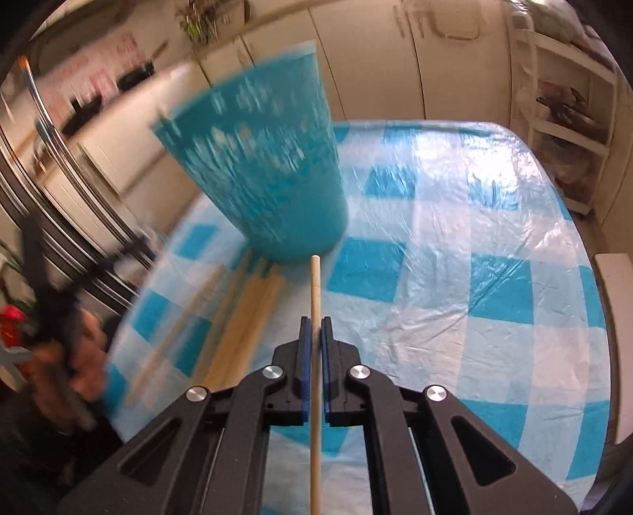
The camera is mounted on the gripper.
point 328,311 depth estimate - 0.18 meters
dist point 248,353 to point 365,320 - 0.09 meters
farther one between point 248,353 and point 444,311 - Point 248,353
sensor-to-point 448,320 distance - 0.14 meters
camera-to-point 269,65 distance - 0.09 meters
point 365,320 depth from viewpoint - 0.16 meters
